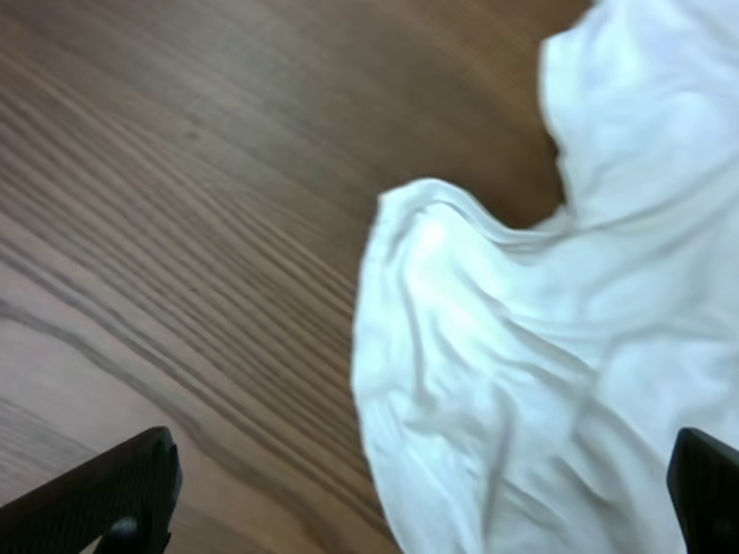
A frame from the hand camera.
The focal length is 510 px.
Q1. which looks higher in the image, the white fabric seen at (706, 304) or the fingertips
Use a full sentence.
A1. In the image, the white fabric seen at (706, 304) appears higher than the fingertips.

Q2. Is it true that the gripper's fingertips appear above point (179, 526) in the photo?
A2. Yes.

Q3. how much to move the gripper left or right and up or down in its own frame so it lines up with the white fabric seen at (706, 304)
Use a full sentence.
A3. The sideways and vertical offset from the gripper's axis to the white fabric seen at (706, 304) is 15.7 centimeters right and 6.8 centimeters down.

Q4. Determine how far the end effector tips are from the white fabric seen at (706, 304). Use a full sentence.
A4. From the fingertips, the distance to the white fabric comes to 24.6 centimeters.

